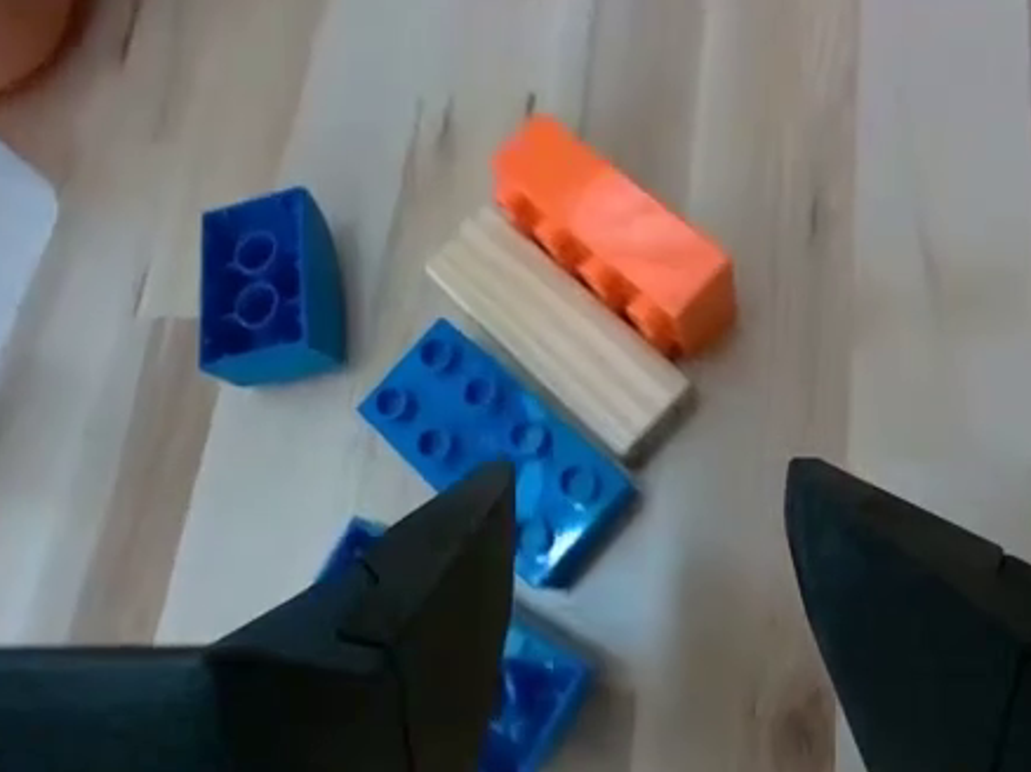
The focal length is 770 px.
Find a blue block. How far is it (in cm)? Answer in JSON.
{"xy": [271, 276], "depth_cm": 20.8}
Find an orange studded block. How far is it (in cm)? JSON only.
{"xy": [648, 262], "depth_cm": 17.4}
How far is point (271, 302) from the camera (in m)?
0.210
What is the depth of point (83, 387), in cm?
23.7
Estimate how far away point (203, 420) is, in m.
0.224
